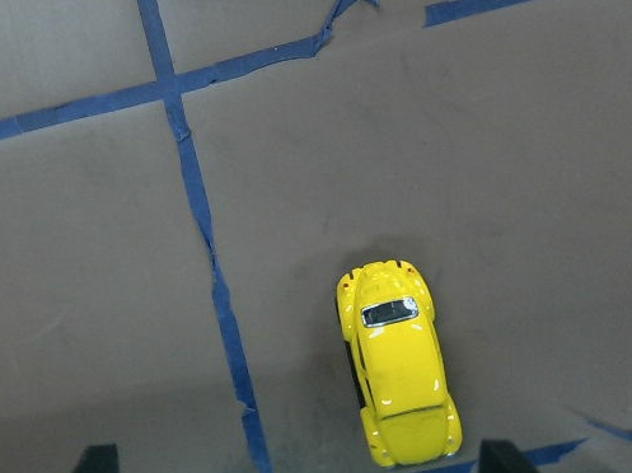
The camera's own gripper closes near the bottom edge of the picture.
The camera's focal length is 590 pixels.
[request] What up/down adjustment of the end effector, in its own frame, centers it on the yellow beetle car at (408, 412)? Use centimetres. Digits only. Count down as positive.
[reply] +3.5
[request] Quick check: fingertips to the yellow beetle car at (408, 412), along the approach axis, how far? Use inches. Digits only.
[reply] 4.8
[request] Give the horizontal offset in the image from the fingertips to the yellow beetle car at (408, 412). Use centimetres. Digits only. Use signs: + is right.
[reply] +6.3
